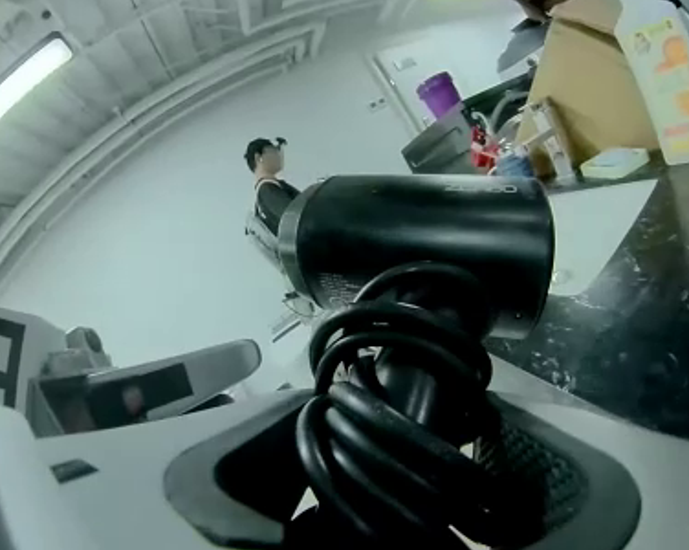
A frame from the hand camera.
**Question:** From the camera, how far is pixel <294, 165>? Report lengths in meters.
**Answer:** 2.418 m

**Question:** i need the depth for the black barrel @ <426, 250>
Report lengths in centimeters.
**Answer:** 10.5 cm

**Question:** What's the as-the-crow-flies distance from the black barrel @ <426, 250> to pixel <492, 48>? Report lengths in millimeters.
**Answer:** 4363 mm

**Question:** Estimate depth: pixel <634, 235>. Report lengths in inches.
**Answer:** 7.6 in

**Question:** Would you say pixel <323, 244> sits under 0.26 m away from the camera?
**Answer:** yep

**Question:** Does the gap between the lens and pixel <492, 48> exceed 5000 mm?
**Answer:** nope

